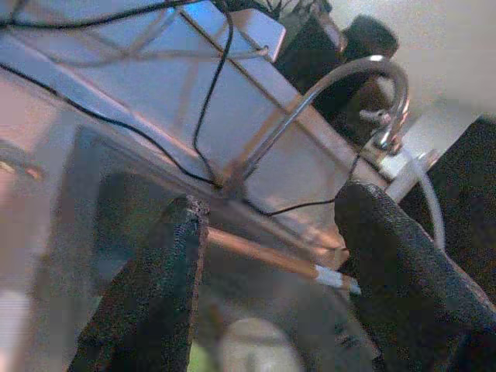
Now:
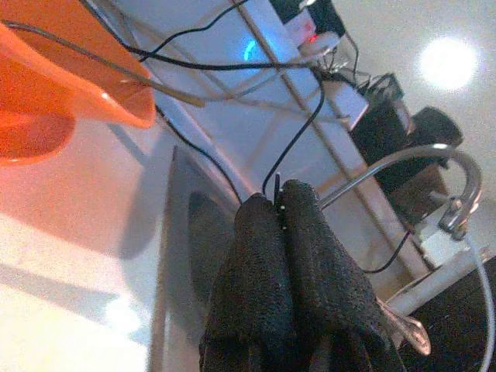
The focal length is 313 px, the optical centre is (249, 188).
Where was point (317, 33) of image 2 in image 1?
out of view
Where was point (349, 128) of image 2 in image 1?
[272, 59]
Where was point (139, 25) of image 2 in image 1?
out of view
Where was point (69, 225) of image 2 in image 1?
out of view
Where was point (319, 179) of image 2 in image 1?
[257, 120]
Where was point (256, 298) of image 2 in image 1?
on the gripper
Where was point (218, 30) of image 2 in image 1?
out of view
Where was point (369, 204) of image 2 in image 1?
[314, 134]
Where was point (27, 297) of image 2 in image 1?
out of view
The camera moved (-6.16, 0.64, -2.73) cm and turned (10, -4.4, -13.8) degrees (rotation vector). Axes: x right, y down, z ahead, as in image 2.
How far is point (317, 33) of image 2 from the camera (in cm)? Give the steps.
Match in image 1: out of view, so can't triangulate
Depth: about 49.4 cm
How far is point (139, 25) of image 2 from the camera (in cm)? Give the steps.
Match in image 1: out of view, so can't triangulate
Depth: about 42.7 cm
